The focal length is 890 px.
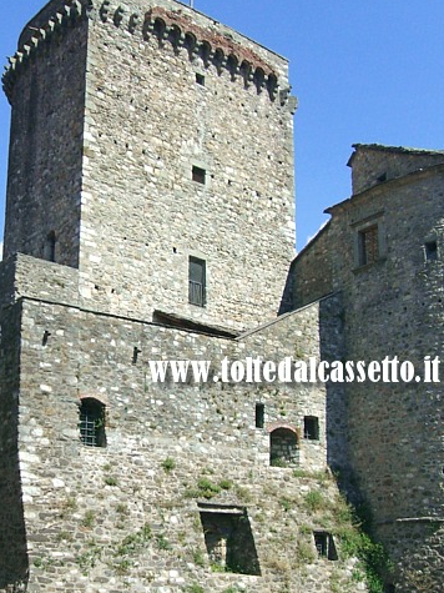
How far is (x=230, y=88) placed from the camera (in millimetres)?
30574

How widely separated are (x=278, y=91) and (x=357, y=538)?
649 inches

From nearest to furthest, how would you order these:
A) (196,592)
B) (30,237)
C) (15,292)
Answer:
(196,592)
(15,292)
(30,237)

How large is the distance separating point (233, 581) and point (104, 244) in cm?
1020

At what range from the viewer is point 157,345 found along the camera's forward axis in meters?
21.5

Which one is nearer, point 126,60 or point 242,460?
point 242,460

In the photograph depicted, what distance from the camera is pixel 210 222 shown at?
28399 mm

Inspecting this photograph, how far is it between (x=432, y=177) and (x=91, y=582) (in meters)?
13.8

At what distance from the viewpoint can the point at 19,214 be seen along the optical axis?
94.0ft

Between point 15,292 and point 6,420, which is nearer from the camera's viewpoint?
point 6,420

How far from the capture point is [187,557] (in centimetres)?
1970

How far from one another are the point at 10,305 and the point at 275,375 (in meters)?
7.23

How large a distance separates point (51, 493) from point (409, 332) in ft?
34.5

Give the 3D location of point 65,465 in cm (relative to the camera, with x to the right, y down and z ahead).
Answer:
(-334, 359, 1891)

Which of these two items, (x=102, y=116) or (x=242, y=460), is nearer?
(x=242, y=460)

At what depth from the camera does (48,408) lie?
19182 millimetres

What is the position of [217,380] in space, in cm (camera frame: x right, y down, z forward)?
(-11, 211, 2241)

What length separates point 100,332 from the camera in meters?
20.6

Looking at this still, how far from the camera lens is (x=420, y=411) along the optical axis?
22922 mm

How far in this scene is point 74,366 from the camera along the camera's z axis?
19902 millimetres

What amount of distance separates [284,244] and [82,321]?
11.7m

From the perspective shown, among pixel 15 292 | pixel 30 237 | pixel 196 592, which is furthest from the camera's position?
pixel 30 237

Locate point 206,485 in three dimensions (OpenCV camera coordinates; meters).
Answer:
(-0.37, 4.46, 20.95)
